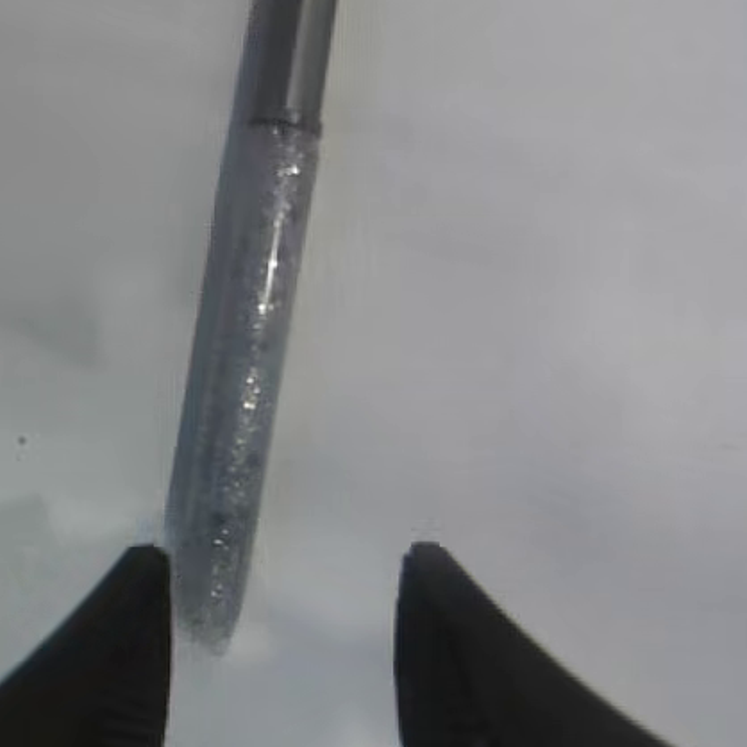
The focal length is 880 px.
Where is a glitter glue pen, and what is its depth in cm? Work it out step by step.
Location: (242, 404)
Edges: (200, 302), (292, 316)
Size in the image = sqrt((292 - 200)^2 + (316 - 302)^2) = 93 px
Real size ≈ 1.8 cm
Depth = focal length * real size / size in the image = 880 * 1.8 / 93 = 17.0 cm
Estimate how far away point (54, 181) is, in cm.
17.3
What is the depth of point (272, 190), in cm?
16.9
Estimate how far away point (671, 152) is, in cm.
17.5
